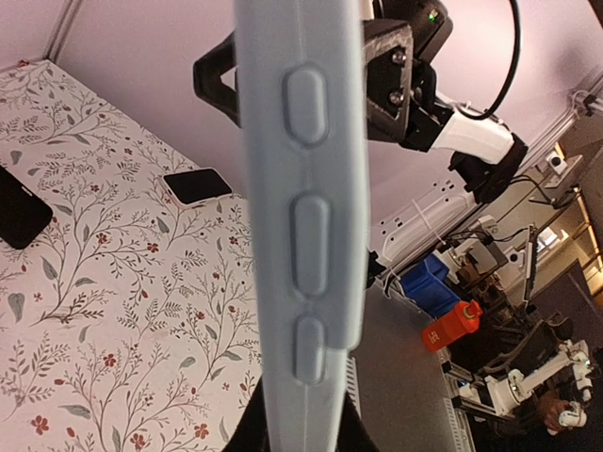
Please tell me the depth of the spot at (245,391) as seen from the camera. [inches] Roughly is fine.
14 inches
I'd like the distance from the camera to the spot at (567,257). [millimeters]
3459 millimeters
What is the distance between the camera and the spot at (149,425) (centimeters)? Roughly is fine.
25 centimeters
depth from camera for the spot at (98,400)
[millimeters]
234 millimeters
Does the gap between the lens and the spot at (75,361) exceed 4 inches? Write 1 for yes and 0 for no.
1
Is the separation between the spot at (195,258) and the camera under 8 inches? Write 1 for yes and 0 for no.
0
